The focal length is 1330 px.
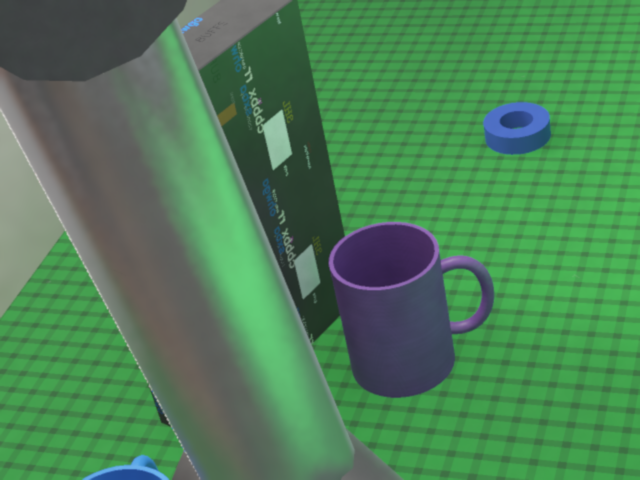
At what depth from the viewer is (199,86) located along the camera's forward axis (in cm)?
54.5

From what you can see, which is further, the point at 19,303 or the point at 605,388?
the point at 19,303

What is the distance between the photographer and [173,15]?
0.483 metres

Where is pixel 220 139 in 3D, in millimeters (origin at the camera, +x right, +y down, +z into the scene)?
(-42, -42, 561)

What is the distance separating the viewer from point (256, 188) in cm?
97.2

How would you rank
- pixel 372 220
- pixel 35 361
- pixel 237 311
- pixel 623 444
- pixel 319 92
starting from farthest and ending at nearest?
1. pixel 319 92
2. pixel 372 220
3. pixel 35 361
4. pixel 623 444
5. pixel 237 311

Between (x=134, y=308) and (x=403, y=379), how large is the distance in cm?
45.9

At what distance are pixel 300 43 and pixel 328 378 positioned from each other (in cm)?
26.4

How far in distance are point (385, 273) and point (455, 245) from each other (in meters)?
0.132

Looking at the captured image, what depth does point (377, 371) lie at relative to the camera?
3.291 feet

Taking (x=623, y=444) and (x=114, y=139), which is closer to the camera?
(x=114, y=139)

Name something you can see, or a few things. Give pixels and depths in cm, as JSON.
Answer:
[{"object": "mug", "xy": [404, 315], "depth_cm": 96.7}]

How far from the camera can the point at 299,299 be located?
3.448ft

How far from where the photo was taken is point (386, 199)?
122.9 centimetres

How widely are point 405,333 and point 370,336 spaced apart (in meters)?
0.026

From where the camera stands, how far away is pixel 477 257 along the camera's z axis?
3.727 ft

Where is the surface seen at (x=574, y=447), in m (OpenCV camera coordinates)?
(0.180, 0.147, 0.942)

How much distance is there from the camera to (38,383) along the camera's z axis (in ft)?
3.617
